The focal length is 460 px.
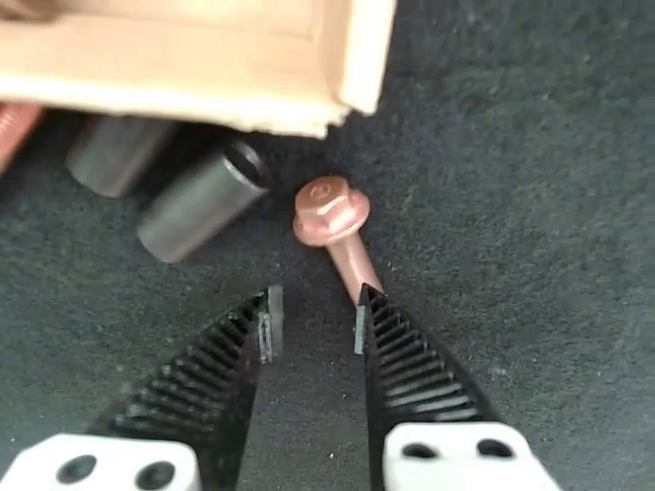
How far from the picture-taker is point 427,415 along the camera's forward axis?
8.6 centimetres

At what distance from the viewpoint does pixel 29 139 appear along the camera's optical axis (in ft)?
0.42

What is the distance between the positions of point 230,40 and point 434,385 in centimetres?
8.6

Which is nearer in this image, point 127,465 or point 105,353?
point 127,465

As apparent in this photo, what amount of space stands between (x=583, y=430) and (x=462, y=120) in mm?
124

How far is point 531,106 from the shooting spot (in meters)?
0.11

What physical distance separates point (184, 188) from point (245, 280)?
3.7 cm

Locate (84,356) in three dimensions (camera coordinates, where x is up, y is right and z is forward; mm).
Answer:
(-42, -84, 168)

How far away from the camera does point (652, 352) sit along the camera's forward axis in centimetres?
14.5

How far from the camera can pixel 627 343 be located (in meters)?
0.14

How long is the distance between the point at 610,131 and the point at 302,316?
0.10m

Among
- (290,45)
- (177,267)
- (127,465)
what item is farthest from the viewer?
(177,267)

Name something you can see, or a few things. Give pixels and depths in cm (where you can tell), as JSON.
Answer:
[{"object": "tabletop", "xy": [532, 205], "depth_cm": 12.4}, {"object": "cardboard box", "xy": [205, 82]}, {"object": "copper bolt", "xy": [345, 246], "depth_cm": 13.1}]

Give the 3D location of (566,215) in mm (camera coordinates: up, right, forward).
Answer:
(6, 66, 125)

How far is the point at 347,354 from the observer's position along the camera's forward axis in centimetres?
16.0

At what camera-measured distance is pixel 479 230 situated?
0.423 ft

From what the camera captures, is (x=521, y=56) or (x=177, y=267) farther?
(x=177, y=267)

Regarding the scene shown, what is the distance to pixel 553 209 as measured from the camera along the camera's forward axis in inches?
4.90
